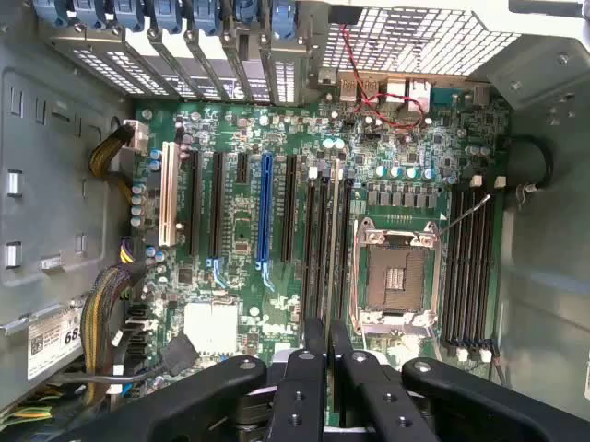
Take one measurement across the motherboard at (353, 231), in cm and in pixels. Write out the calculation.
True size: about 31.2 cm
Edge pixels: (131, 230), (500, 233)
Size in the image = sqrt((500 - 131)^2 + (233 - 230)^2) = 369 px
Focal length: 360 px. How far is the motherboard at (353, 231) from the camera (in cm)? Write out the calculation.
Distance = focal length * true size / size in the image = 360 * 31.2 / 369 = 30.4 cm
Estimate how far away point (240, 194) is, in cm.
30.4
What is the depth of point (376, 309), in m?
0.308
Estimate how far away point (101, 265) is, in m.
0.274
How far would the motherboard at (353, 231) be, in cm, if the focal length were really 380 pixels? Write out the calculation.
Distance = focal length * true size / size in the image = 380 * 31.2 / 369 = 32.1 cm
